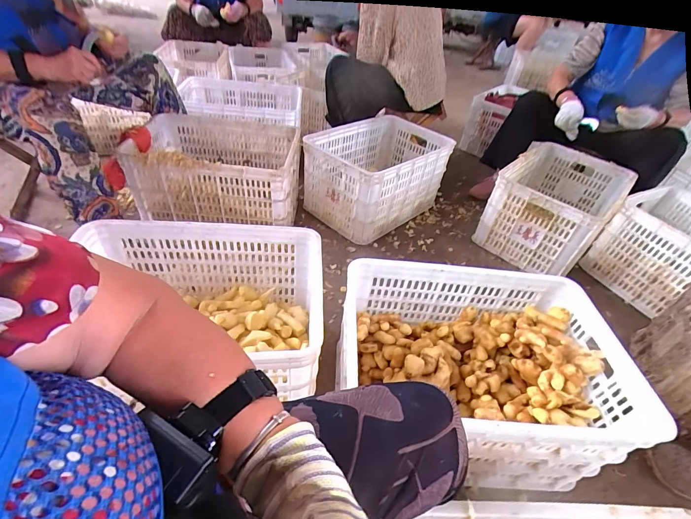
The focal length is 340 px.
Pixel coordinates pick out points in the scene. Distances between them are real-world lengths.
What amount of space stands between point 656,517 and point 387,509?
38.6 centimetres

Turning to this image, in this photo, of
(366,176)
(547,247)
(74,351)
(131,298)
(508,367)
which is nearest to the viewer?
(74,351)

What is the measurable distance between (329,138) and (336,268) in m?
0.503

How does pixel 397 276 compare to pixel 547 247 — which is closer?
pixel 397 276

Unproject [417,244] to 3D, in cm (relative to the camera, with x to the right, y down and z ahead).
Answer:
(26.2, -5.5, 125.0)

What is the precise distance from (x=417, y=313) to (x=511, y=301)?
226 mm

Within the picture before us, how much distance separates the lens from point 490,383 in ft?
2.412

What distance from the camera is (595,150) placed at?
1.405m

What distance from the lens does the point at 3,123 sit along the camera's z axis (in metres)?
0.827

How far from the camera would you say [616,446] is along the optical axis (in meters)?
0.554

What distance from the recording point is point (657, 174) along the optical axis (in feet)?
4.034

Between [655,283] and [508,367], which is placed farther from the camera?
[655,283]

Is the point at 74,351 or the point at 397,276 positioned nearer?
the point at 74,351

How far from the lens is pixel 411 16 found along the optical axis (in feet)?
4.998

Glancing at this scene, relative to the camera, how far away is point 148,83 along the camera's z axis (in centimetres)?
106.3

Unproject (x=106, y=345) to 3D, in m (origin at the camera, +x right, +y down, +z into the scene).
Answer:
(-0.174, 0.062, 0.250)

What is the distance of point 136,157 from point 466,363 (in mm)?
1069

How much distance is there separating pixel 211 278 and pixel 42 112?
0.518m

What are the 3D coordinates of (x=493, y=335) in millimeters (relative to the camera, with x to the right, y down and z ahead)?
(340, 175, 785)

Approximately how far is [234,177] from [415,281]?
1.994 feet

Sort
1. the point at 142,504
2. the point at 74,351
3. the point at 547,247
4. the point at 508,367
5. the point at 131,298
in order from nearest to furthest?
the point at 142,504 < the point at 74,351 < the point at 131,298 < the point at 508,367 < the point at 547,247

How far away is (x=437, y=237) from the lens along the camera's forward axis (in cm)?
133.1

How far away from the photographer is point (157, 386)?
25.3cm
